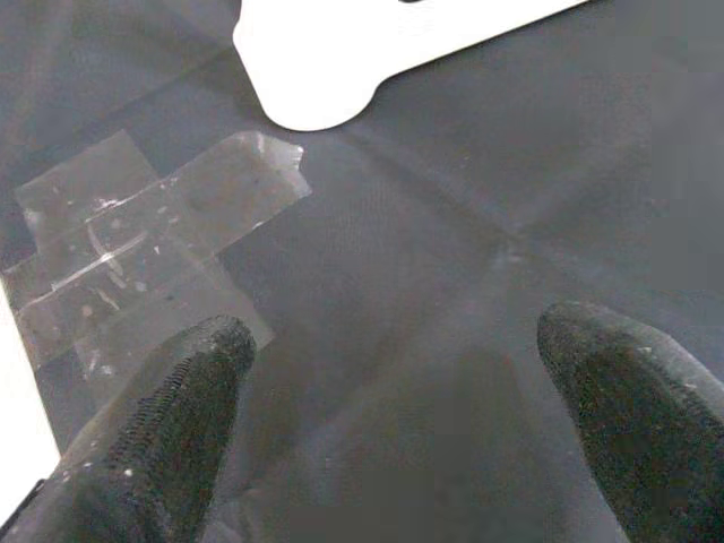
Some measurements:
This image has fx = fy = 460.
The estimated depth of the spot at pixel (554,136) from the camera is 7 inches.
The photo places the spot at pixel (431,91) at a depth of 7 inches.
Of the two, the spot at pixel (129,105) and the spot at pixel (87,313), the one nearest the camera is the spot at pixel (87,313).
